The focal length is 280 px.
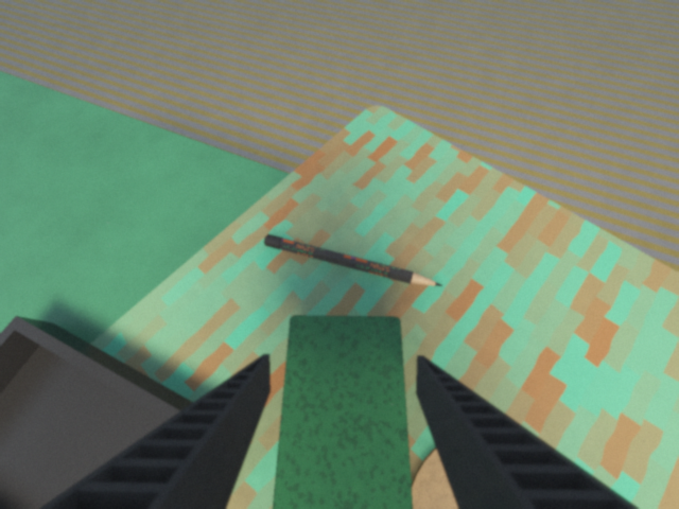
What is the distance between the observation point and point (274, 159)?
1058 mm

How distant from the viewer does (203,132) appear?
3.713 ft

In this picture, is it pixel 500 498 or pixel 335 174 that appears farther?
pixel 335 174

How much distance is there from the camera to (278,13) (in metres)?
1.449

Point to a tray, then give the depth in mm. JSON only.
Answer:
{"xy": [67, 410], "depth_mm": 187}

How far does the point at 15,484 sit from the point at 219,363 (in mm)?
131

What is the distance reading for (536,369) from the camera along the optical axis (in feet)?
0.614

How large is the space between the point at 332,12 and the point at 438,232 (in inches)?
67.04

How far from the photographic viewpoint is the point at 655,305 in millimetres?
200

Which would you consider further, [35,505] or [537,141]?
[537,141]

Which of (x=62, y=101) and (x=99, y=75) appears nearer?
(x=62, y=101)

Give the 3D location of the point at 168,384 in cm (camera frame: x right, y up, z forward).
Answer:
(-11.6, -8.8, 19.3)

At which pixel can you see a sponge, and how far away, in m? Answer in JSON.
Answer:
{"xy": [344, 416], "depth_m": 0.146}

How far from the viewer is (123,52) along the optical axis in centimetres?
137.2

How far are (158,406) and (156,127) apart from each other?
0.269m

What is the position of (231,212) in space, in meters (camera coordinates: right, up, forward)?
(-0.094, 0.037, 0.248)

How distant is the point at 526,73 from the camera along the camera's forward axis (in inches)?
46.68

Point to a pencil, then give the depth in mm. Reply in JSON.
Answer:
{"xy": [347, 261], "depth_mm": 214}

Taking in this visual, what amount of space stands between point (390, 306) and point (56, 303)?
258 mm

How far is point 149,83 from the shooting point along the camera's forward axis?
4.164ft
